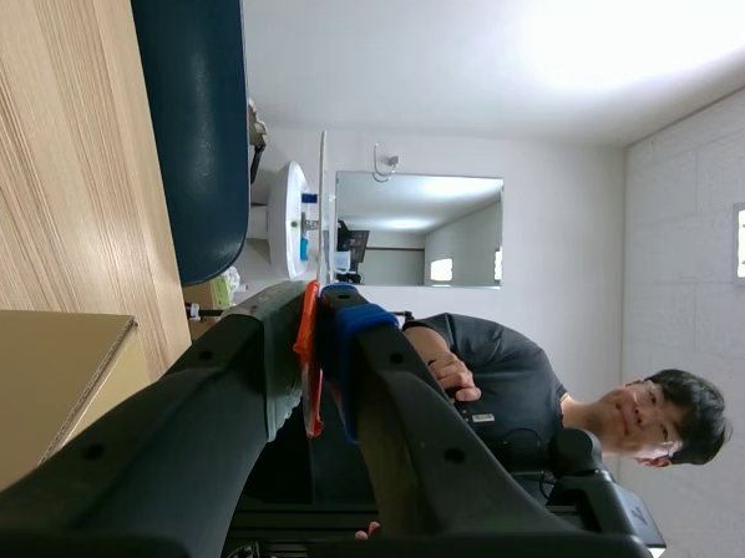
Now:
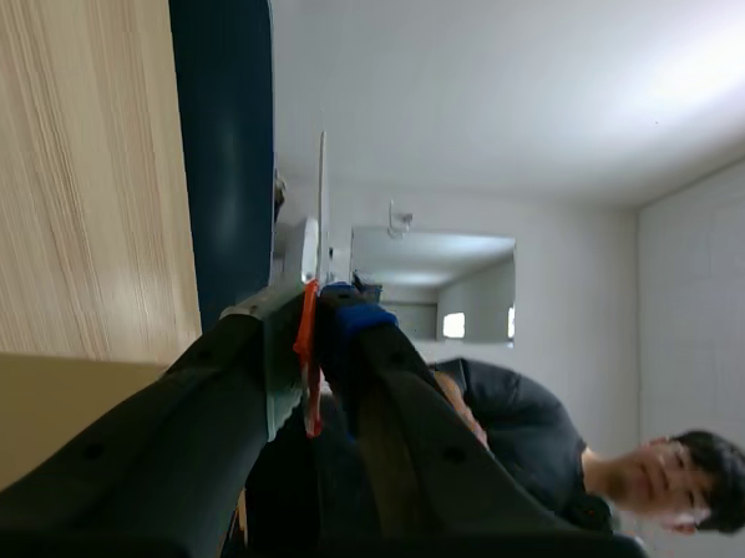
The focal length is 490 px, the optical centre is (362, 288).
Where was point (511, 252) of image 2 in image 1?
[498, 193]
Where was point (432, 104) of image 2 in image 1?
[416, 37]
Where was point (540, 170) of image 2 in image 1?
[528, 107]
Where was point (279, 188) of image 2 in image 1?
[259, 133]
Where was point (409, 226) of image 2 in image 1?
[394, 169]
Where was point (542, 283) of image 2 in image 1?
[529, 225]
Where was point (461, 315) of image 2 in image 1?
[449, 260]
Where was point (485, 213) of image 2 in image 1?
[472, 154]
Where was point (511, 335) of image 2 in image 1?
[498, 277]
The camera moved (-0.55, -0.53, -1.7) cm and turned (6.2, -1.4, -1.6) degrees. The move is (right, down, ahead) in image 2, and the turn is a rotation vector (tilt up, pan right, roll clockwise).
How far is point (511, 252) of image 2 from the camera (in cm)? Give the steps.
Match in image 1: (498, 193)
Lens distortion: small
Corrected for the turn = (498, 193) rotated by (-6.2, 1.4, 1.6) degrees = (511, 251)
Shift in y = 251 − 252 = -1 px, too small to triangulate
Estimated depth ≈ 266.1 cm
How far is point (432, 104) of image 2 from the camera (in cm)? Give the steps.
Match in image 1: (416, 37)
Lens distortion: small
Corrected for the turn = (416, 37) rotated by (-6.2, 1.4, 1.6) degrees = (431, 102)
Shift in y = 102 − 104 = -2 px, too small to triangulate
Estimated depth ≈ 178.8 cm
